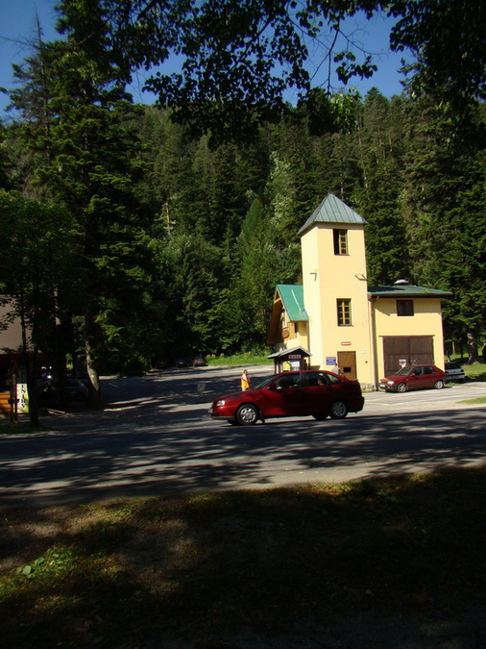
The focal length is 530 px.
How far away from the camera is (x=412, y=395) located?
3017 centimetres

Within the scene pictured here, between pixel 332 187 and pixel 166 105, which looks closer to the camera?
pixel 166 105

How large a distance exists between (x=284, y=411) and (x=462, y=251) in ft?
107

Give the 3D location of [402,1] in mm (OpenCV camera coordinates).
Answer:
(2316, -4674, 7711)

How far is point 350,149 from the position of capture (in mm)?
77375

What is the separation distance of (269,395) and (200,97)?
9727mm

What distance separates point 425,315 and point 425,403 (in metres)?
13.5

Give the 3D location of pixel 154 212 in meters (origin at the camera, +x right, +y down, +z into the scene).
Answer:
(-4.87, -6.15, 29.16)

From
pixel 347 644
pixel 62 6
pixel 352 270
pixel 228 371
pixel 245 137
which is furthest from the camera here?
pixel 228 371

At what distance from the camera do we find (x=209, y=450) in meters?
10.1

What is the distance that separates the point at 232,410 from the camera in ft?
52.4

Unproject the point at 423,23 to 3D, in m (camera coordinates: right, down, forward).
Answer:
(2.60, -4.34, 7.68)

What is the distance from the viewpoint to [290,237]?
73.1 m

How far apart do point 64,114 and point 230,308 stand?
50.1 metres

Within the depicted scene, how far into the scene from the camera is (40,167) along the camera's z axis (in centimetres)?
2627

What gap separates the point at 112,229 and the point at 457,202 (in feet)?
97.5

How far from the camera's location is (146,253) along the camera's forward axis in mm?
28391

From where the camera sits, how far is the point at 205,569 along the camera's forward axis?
4227mm

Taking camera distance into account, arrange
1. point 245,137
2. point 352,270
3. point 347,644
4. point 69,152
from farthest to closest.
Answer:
point 352,270 > point 69,152 > point 245,137 > point 347,644

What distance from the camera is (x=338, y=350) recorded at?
34.5m

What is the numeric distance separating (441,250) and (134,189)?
28.3 meters

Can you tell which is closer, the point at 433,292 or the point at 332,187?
the point at 433,292

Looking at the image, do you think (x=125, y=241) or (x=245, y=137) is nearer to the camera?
(x=245, y=137)
